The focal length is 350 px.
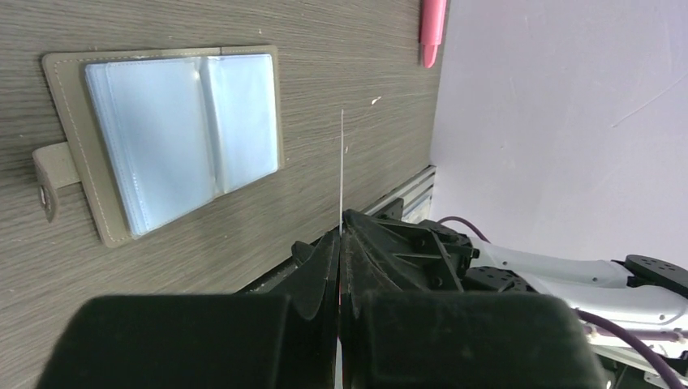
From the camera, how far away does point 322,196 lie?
0.401 m

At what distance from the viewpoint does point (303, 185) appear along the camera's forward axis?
0.364 metres

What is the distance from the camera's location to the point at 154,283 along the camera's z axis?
0.237 m

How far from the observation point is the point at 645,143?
57.9 centimetres

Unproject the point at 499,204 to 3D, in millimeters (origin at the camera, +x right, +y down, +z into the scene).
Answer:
(326, 19, 732)

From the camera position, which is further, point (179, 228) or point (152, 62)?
point (179, 228)

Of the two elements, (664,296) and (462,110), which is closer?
(664,296)

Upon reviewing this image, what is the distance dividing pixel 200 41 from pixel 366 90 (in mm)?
245

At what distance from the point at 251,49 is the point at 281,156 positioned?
93mm

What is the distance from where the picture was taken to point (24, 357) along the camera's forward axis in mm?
180

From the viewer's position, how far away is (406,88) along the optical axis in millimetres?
548

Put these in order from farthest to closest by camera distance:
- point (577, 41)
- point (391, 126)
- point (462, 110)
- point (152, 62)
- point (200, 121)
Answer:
point (462, 110), point (577, 41), point (391, 126), point (200, 121), point (152, 62)

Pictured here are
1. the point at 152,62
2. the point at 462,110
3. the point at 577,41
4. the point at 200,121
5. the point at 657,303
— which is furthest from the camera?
the point at 462,110

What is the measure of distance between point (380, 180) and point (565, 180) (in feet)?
1.245

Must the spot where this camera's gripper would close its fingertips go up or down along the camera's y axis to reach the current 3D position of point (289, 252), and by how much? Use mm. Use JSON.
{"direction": "down", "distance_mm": 41}

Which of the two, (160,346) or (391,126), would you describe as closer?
(160,346)

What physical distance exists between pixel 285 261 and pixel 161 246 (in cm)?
14.9

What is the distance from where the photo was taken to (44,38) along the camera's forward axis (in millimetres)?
158

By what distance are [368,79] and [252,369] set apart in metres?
0.437

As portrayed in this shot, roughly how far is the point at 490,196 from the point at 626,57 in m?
0.323

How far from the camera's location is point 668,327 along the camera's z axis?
0.351 meters

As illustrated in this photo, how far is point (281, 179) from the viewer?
0.330 meters

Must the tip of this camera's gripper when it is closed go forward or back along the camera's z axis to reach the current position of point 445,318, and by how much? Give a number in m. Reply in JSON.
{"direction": "back", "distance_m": 0.117}

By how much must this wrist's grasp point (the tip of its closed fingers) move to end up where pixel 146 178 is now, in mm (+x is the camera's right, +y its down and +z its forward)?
(-112, -28, 53)

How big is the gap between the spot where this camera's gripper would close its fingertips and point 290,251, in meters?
0.231

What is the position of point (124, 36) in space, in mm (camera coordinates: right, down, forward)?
(-118, -86, 186)

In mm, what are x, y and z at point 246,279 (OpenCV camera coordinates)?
(-89, 76, 319)
